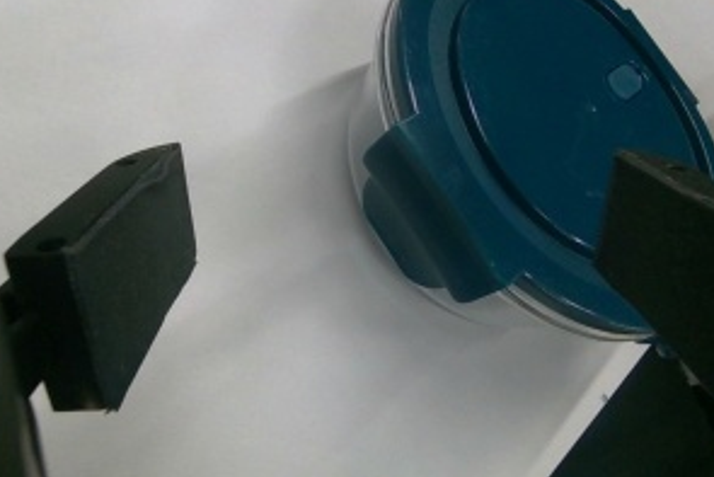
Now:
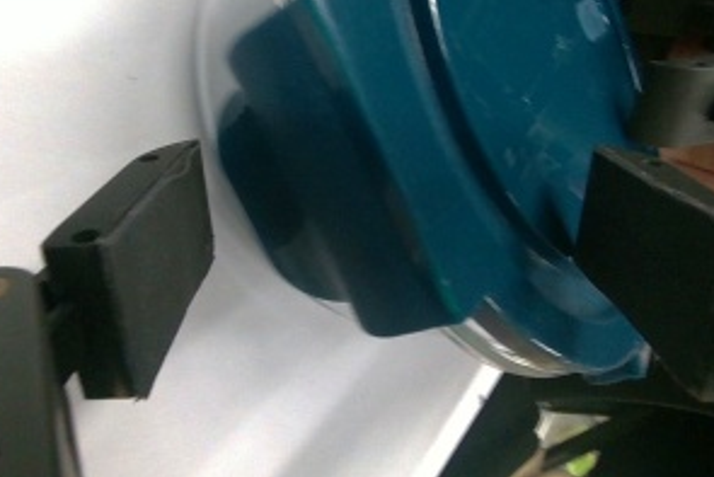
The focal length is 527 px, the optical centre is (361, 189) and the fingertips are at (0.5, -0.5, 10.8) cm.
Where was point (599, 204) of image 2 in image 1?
[620, 206]
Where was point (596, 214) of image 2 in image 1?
[617, 221]
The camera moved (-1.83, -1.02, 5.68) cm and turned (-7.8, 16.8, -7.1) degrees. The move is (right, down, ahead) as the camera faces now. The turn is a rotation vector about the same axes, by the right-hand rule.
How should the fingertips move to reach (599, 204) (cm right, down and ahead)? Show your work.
Same point in image 1: (620, 206)
Lens distortion: small
With the camera's turn undone = (620, 206) rotated by (7.8, -16.8, 7.1) degrees = (449, 156)
Disparity in x = 449 - 599 = -150 px
Pixels from centre = 449 - 361 = 88 px
Depth = (focal length * move right - pixels from centre * move ahead) / disparity = (527 * (-1.83) - 88 * 5.68) / (-150) = (-964.41 - 499.84) / (-150) = -1464.25 / (-150) = 9.8 cm
Right of the camera = (x - centre x) * depth / focal length = (599 - 361) * 9.8 / 527 = 4.4 cm
Down from the camera = (y - centre y) * depth / focal length = (204 - 189) * 9.8 / 527 = 0.3 cm
Offset = (right, down, depth) - fingertips = (4.4, 0.3, 9.8) - (0.5, -0.5, 10.8) = (3.9, 0.8, -1.0) cm
Between the fingers? maybe
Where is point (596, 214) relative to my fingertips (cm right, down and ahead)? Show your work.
Same point in image 1: (617, 221)
Lens distortion: small
With the camera's turn undone = (617, 221) rotated by (7.8, -16.8, 7.1) degrees = (444, 169)
Disparity in x = 444 - 596 = -152 px
Pixels from centre = 444 - 361 = 83 px
Depth = (focal length * move right - pixels from centre * move ahead) / disparity = (527 * (-1.83) - 83 * 5.68) / (-152) = (-964.41 - 471.44) / (-152) = -1435.85 / (-152) = 9.4 cm
Right of the camera = (x - centre x) * depth / focal length = (596 - 361) * 9.4 / 527 = 4.2 cm
Down from the camera = (y - centre y) * depth / focal length = (214 - 189) * 9.4 / 527 = 0.4 cm
Offset = (right, down, depth) - fingertips = (4.2, 0.4, 9.4) - (0.5, -0.5, 10.8) = (3.7, 0.9, -1.4) cm
Between the fingers? maybe
